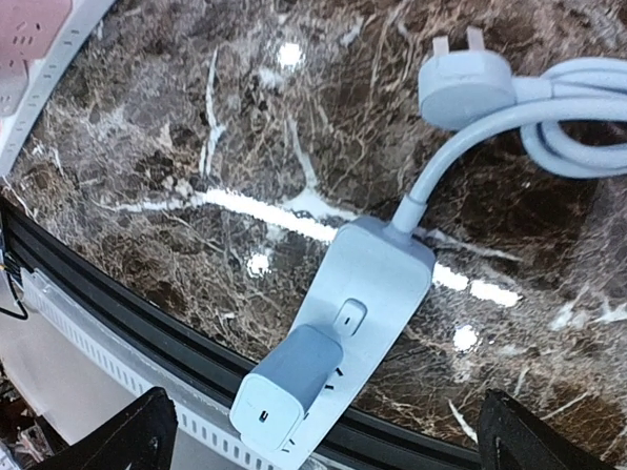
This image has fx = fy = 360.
* **the pale blue-grey plastic plug located at x=277, y=394 distance (gripper tips) (mm):** 36
